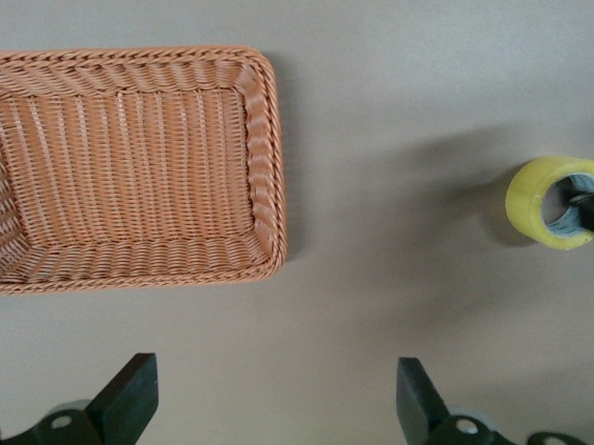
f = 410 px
the tape at [537, 194] distance to camera	47.2 cm
the spot at [510, 398] distance to camera	61.0 cm
the spot at [410, 178] distance to camera	50.6 cm
the spot at [397, 191] distance to camera	50.9 cm
the spot at [80, 421] distance to camera	10.8 cm
the spot at [406, 113] distance to camera	48.3 cm
